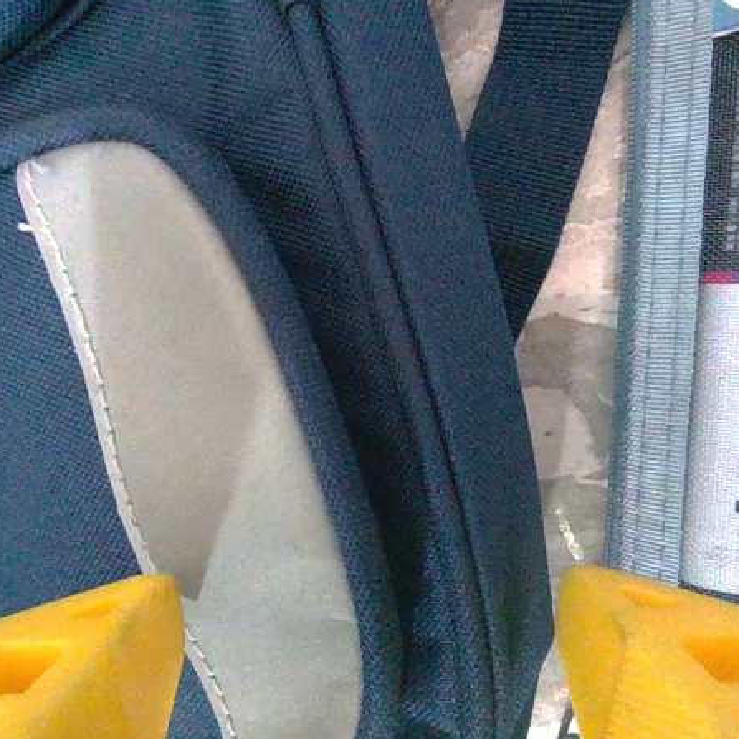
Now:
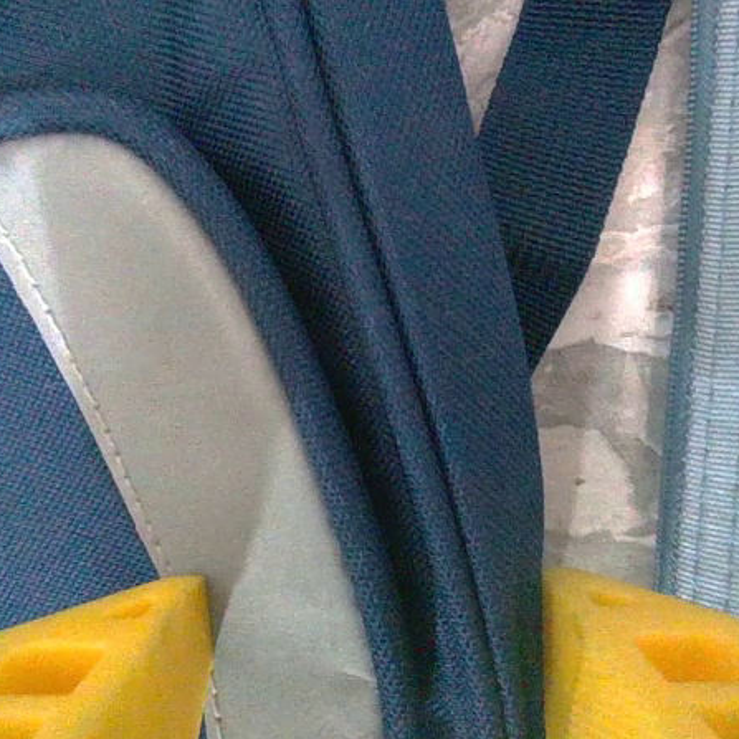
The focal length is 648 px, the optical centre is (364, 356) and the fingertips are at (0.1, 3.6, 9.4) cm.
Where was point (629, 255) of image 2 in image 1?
[587, 243]
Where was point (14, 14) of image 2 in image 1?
[94, 55]
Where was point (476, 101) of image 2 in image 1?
[462, 117]
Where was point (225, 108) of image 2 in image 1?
[260, 121]
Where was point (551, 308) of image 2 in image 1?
[526, 290]
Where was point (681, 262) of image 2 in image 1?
[626, 246]
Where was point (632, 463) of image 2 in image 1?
[591, 418]
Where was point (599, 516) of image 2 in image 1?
[564, 463]
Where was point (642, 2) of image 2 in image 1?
[594, 37]
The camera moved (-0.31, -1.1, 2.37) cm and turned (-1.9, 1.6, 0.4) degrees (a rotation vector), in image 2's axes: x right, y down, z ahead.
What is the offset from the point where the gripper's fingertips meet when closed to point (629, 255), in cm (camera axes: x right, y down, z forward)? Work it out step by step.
Same point in image 1: (587, 243)
Lens distortion: small
Corrected for the turn = (587, 243) rotated by (1.9, -1.6, -0.4) degrees = (567, 220)
Shift in x = 567 − 629 = -62 px
Pixels from centre = 567 − 364 = 203 px
Depth = (focal length × move right − pixels from centre × move ahead) ÷ shift = (648 × (-0.31) − 203 × 2.37) ÷ (-62) = (-200.88 − 481.11) ÷ (-62) = -681.99 ÷ (-62) = 11.0 cm
Right of the camera = (x − centre x) × depth ÷ focal length = (629 − 364) × 11.0 ÷ 648 = 4.5 cm
Down from the camera = (y − centre y) × depth ÷ focal length = (255 − 356) × 11.0 ÷ 648 = -1.7 cm
Offset = (right, down, depth) − fingertips = (4.5, -1.7, 11.0) − (0.1, 3.6, 9.4) = (4.4, -5.3, 1.6) cm
Would closing now pinch that exact spot? no
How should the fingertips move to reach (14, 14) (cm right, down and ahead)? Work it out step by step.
Same point in image 1: (94, 55)
Lens distortion: small
Corrected for the turn = (94, 55) rotated by (1.9, -1.6, -0.4) degrees = (66, 27)
Shift in x = 66 − 14 = 52 px
Pixels from centre = 66 − 364 = -298 px
Depth = (focal length × move right − pixels from centre × move ahead) ÷ shift = (648 × (-0.31) − (-298) × 2.37) ÷ 52 = (-200.88 − (-706.26)) ÷ 52 = 505.38 ÷ 52 = 9.7 cm
Right of the camera = (x − centre x) × depth ÷ focal length = (14 − 364) × 9.7 ÷ 648 = -5.2 cm
Down from the camera = (y − centre y) × depth ÷ focal length = (14 − 356) × 9.7 ÷ 648 = -5.1 cm
Offset = (right, down, depth) − fingertips = (-5.2, -5.1, 9.7) − (0.1, 3.6, 9.4) = (-5.3, -8.7, 0.3) cm
Would closing now pinch that exact spot? no
